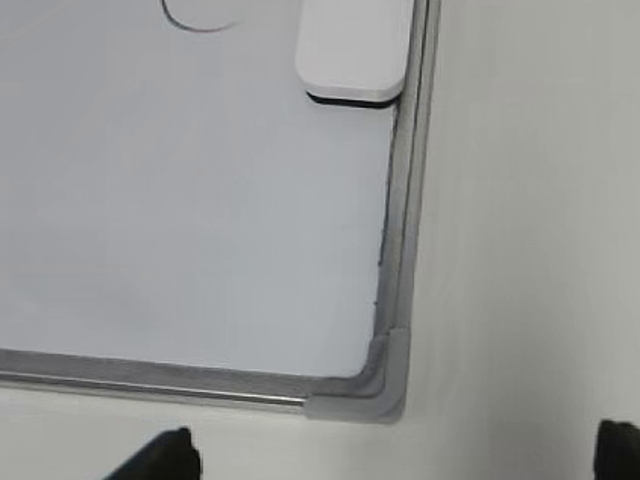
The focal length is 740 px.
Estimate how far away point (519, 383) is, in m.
0.38
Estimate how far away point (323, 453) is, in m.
0.36
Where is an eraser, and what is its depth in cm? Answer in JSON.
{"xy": [355, 37], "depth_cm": 42.0}
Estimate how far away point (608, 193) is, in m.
0.41
